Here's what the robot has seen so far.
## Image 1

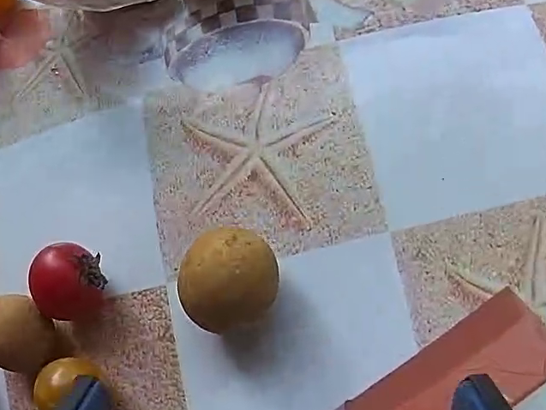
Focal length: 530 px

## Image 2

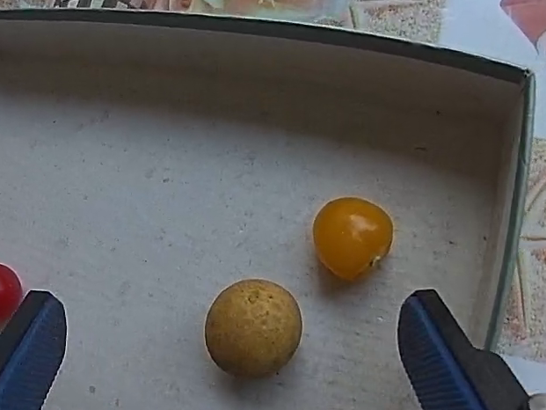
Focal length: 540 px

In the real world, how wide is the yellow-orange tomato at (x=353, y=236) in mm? The true width of the yellow-orange tomato at (x=353, y=236) is 22 millimetres.
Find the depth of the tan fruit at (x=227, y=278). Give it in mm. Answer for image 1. The tan fruit at (x=227, y=278) sits 126 millimetres from the camera.
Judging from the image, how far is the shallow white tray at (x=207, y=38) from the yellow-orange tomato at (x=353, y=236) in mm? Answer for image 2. The shallow white tray at (x=207, y=38) and the yellow-orange tomato at (x=353, y=236) are 69 millimetres apart.
